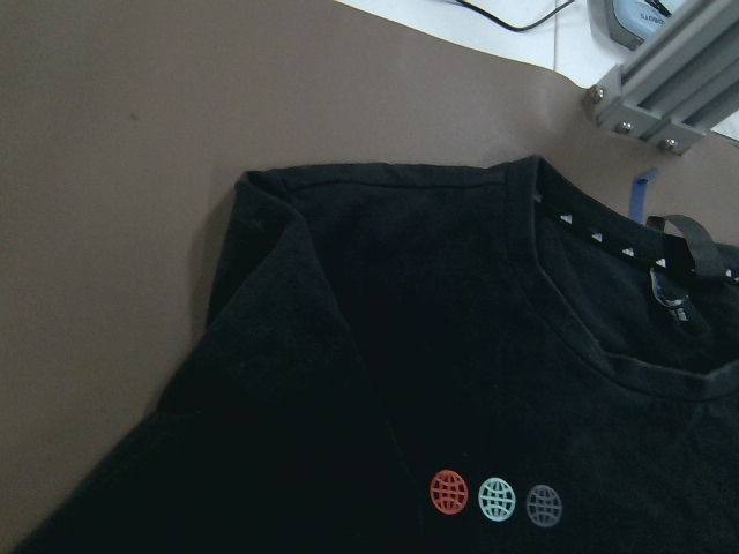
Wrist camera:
the depth at pixel [270, 342]?
a) 225 mm
b) 421 mm
a
Can you tell me whether pixel [329, 208] or pixel [348, 468] is closer to the camera?
a) pixel [348, 468]
b) pixel [329, 208]
a
I'd like to know the distance between pixel [388, 399] and pixel [348, 468].
a) 36 mm
b) 20 mm
a
How much distance separates the camera from pixel [101, 192]?
a) 236 mm
b) 579 mm
c) 151 mm
d) 370 mm
a
Distance of pixel [388, 399] from the lens?
a) 456 mm
b) 239 mm
b
Please tell me the depth of pixel [164, 246] as seen from the camera.
a) 236 mm
b) 548 mm
c) 835 mm
d) 360 mm
a
